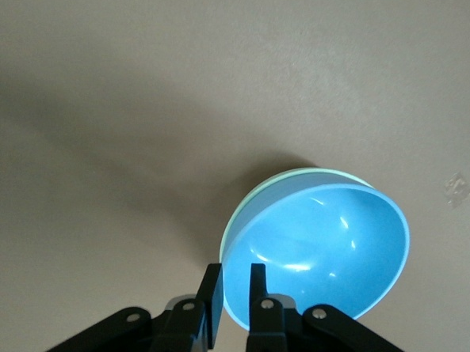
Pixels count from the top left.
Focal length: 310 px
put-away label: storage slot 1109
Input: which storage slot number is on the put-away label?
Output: the label says slot 1109.
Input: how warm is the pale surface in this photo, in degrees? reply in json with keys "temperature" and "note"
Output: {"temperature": null, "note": "can't tell the surface's temperature from a photo"}
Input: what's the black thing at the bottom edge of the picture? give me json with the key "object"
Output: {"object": "robot gripper"}
Input: Please estimate how far the blue bowl near <326, 249> lies ahead of the gripper tips along its pointing axis. Give it in m. Use a full sentence.
Output: Only counting the approach direction, the blue bowl near <326, 249> is forward of the fingertip plane by 0.097 metres.
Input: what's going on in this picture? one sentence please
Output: a black gripper is at a blue bowl that's nested with another bowl with a pale green rim, on a plain pale surface.
